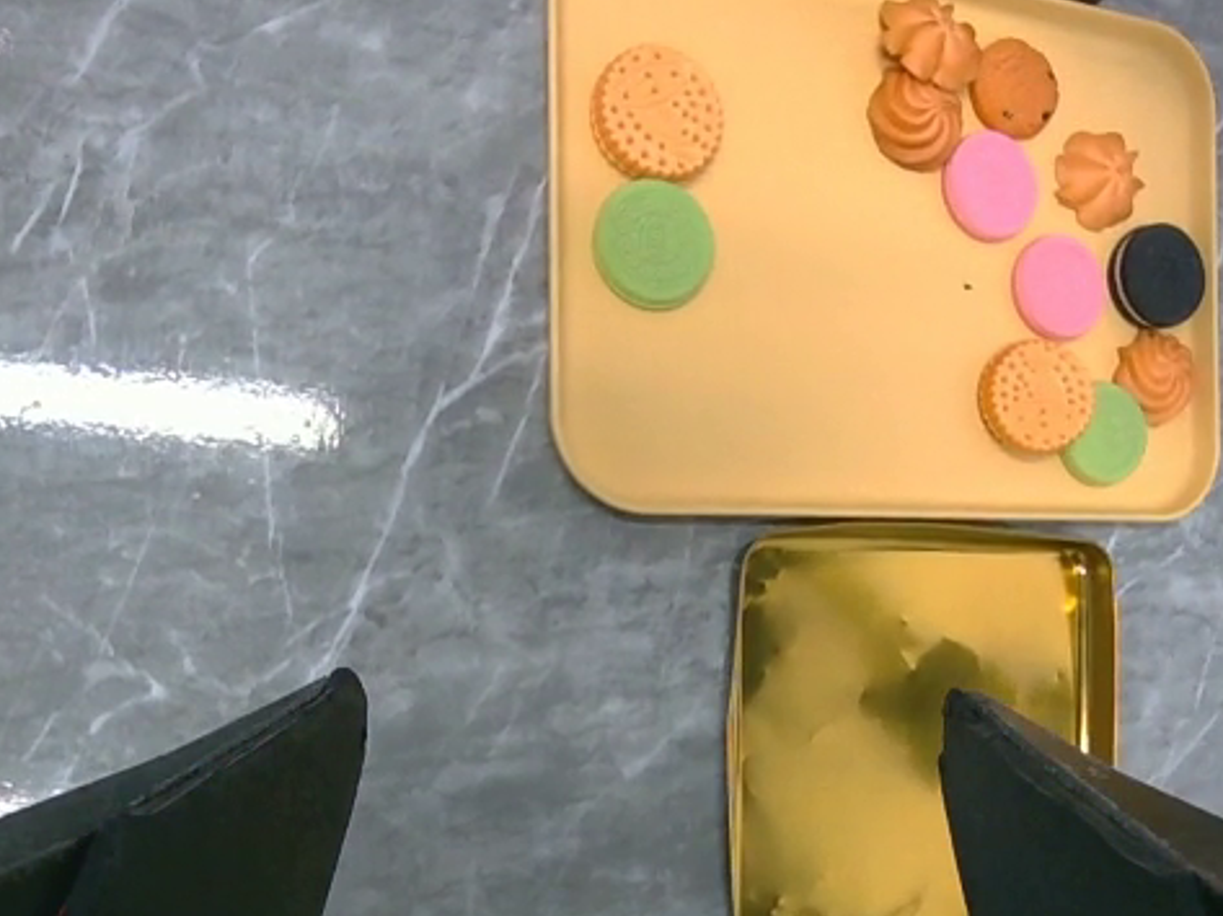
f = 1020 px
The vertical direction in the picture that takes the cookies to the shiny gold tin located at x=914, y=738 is down.
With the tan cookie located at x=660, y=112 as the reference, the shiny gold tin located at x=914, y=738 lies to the right in the picture.
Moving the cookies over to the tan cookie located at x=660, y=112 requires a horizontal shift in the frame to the left.
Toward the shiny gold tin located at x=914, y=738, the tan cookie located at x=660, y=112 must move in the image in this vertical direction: down.
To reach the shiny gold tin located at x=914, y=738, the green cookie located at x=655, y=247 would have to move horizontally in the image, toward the right.
